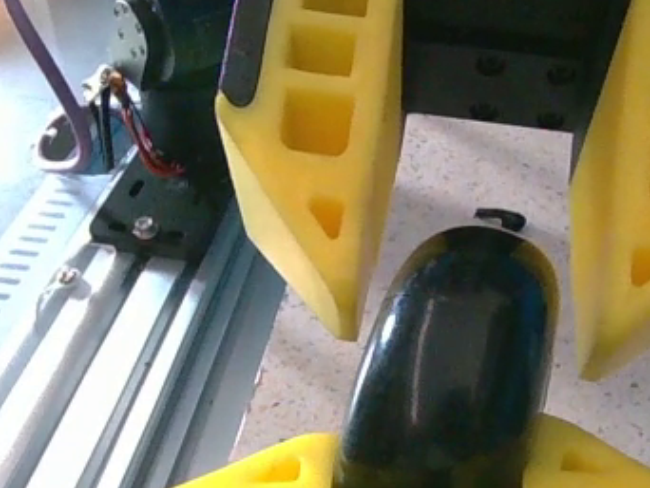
Tell me whether point [137, 8] is closer to the camera than point [335, 61]. (yes/no)
Answer:
no
depth from camera for point [352, 412]
In centimetres, please. Just the number.
Answer:
7.9
How far away does point [386, 373] sit from the point where this was shot? In centimetres, please. Just the number.
Answer:
7.8
distance camera point [647, 10]
In centimetres, please. Just the number.
Answer:
11.0
Please give distance of point [476, 73] from point [647, 10]. In centimetres, please. Just the number.
Answer:
5.1
Check if point [124, 483] is closer to camera than point [476, 73]. (yes/no)
Answer:
no
